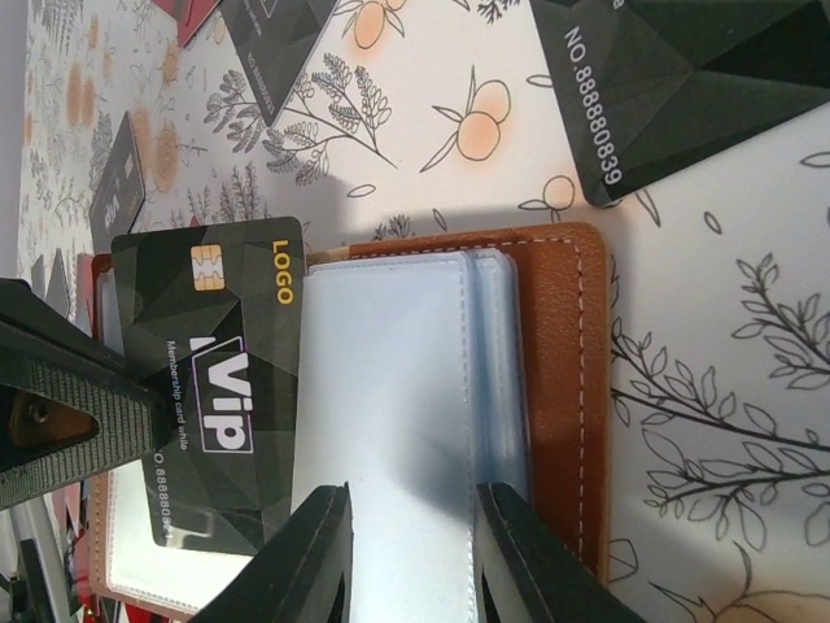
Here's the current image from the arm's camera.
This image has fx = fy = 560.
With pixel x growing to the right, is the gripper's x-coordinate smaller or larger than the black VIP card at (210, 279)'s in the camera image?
Larger.
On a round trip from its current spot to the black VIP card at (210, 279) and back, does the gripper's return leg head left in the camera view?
No.
